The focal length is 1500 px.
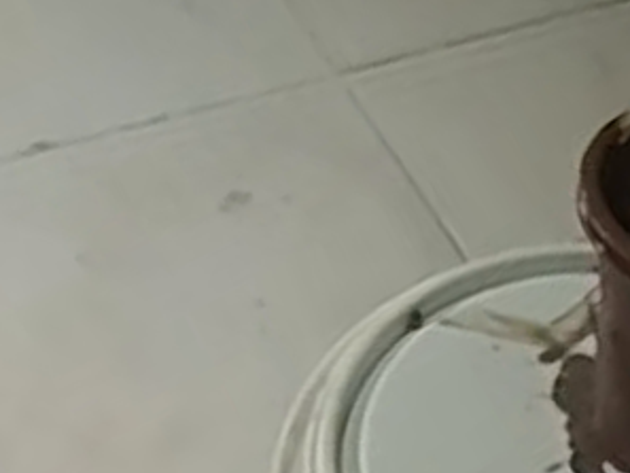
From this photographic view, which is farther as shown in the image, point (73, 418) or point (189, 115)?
point (189, 115)

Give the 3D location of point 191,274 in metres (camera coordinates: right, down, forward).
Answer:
(-0.063, 0.020, 0.781)

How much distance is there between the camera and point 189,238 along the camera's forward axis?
0.81 meters

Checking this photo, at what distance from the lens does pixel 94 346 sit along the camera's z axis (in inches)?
29.29

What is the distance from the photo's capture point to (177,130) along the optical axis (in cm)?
86.6

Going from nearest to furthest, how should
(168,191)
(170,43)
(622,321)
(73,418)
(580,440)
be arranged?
(622,321) → (580,440) → (73,418) → (168,191) → (170,43)

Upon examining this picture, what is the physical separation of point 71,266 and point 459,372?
1.198 feet

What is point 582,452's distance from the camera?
0.45 metres

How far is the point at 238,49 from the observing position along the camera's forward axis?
3.018 ft

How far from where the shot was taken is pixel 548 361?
478mm

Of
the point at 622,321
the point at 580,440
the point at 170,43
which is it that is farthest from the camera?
the point at 170,43

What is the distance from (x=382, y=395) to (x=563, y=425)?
2.29 inches

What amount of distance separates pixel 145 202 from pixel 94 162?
45 mm

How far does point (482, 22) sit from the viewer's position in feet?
3.07

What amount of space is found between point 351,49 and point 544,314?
17.50 inches

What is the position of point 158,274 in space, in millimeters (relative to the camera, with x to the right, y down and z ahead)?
(-81, 20, 783)

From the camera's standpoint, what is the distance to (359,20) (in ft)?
3.08

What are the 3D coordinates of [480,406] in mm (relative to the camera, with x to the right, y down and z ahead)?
(52, 54, 469)

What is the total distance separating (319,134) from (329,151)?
0.65 inches

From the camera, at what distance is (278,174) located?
2.735ft

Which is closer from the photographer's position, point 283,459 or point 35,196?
point 283,459

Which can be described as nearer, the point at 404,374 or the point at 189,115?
the point at 404,374

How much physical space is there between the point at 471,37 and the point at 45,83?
259 millimetres
